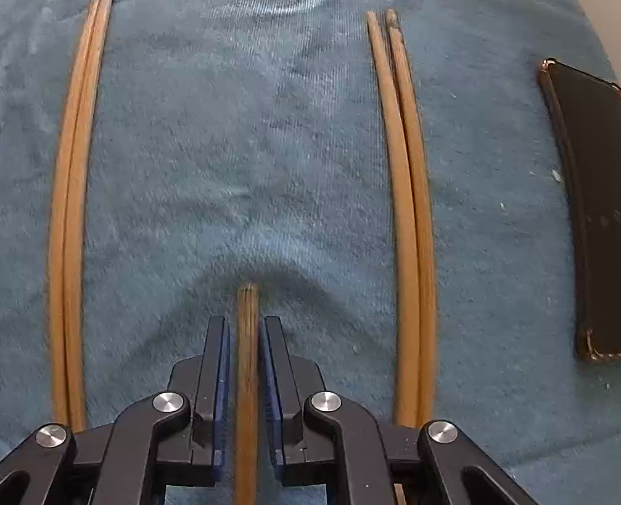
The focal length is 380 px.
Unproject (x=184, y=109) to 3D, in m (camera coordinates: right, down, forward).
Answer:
(-0.053, -0.061, 0.147)

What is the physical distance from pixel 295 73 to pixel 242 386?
13.1cm

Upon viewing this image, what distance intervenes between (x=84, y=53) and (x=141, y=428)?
0.592 feet

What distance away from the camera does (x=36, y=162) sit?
0.443 ft

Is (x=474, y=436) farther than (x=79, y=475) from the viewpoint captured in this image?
Yes

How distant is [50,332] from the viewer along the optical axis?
119 millimetres

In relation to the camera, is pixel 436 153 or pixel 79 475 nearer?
pixel 79 475

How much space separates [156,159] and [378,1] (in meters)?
0.147

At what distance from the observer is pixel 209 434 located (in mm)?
71

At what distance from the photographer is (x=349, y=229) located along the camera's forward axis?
0.141 meters

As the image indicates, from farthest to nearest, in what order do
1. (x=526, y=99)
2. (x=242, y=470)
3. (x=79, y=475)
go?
1. (x=526, y=99)
2. (x=242, y=470)
3. (x=79, y=475)

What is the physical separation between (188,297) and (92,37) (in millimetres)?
149

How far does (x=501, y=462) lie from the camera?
12.3cm

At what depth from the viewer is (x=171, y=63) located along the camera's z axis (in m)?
0.153

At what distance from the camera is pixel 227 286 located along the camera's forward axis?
131 mm

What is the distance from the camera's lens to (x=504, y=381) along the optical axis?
13.2 centimetres

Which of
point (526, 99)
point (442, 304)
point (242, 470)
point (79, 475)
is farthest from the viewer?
point (526, 99)

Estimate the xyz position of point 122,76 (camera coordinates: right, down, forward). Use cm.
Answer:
(-8.6, -8.3, 14.9)

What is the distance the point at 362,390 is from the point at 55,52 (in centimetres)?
22.3

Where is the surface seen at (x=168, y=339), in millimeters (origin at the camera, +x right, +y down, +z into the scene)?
(-49, 31, 124)

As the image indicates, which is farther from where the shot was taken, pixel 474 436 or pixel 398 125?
pixel 398 125

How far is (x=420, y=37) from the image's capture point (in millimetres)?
169

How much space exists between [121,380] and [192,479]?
0.223ft
